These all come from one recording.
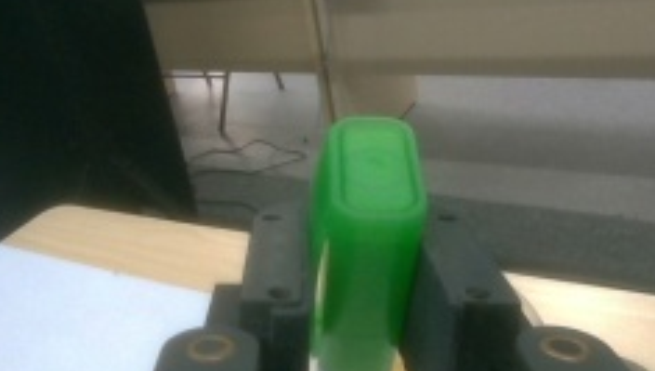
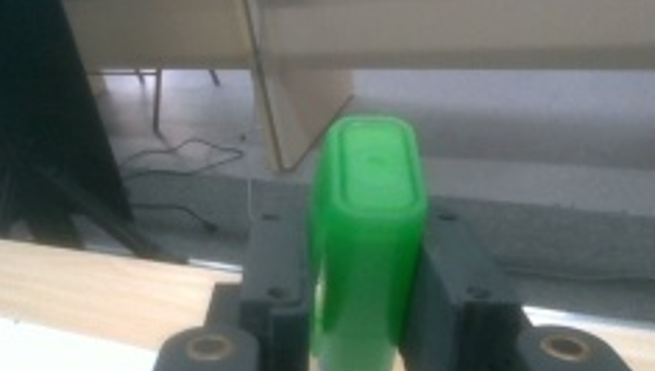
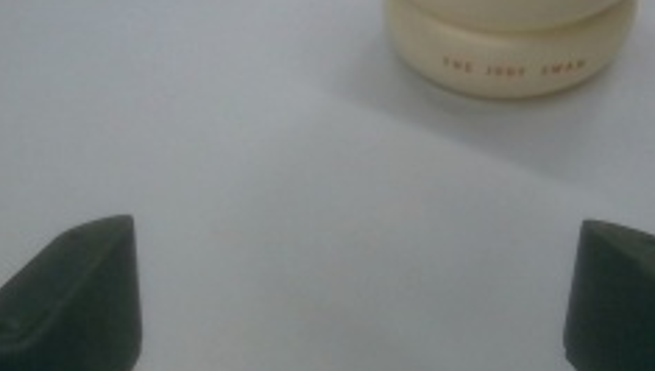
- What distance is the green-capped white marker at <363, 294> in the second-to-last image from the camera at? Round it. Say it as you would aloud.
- nine centimetres
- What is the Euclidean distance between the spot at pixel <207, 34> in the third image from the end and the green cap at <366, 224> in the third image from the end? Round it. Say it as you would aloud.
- one hundred eighty centimetres
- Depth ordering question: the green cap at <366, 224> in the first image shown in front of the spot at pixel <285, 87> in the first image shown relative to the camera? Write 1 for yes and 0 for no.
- 1
